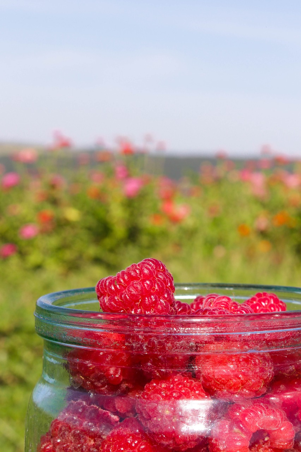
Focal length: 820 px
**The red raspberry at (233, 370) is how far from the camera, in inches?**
about 9.0 in

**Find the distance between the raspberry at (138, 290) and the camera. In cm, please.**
about 23.9 cm

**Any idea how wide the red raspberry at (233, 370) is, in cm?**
about 2.2 cm

